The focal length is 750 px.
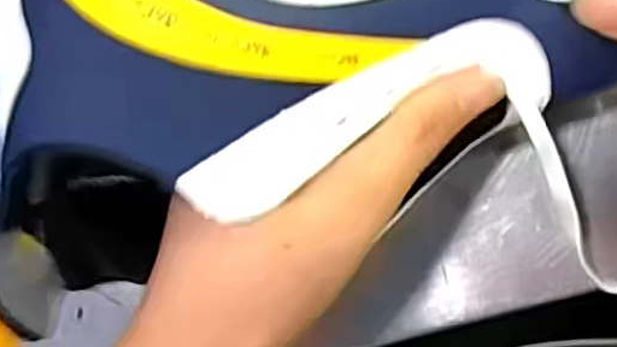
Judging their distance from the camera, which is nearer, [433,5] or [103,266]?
[433,5]

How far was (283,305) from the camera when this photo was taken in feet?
0.661

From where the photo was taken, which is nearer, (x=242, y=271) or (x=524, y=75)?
(x=242, y=271)

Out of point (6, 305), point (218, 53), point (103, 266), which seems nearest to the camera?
point (218, 53)

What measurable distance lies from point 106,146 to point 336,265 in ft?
0.218

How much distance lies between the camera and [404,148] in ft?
0.696

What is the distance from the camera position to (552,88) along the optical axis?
0.233 metres

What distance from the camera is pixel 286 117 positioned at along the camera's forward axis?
0.198 m

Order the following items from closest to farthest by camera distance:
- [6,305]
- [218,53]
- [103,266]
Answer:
[218,53]
[6,305]
[103,266]

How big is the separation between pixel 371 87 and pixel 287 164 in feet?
0.105

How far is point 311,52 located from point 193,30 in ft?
0.099

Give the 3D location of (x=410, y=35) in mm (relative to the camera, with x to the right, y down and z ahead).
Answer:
(28, -38, 207)

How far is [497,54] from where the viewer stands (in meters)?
0.221

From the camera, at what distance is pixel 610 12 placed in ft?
0.673

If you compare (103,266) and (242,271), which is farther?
(103,266)

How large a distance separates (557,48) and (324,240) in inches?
3.76

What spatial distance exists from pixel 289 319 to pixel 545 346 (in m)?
0.206

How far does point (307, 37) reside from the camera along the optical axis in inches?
7.77

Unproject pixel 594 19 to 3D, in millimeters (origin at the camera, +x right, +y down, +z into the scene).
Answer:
(83, -45, 209)

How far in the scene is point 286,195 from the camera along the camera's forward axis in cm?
20.1

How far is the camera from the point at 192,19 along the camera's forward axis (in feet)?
0.629

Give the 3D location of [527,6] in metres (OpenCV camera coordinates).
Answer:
(0.065, -0.050, 0.218)
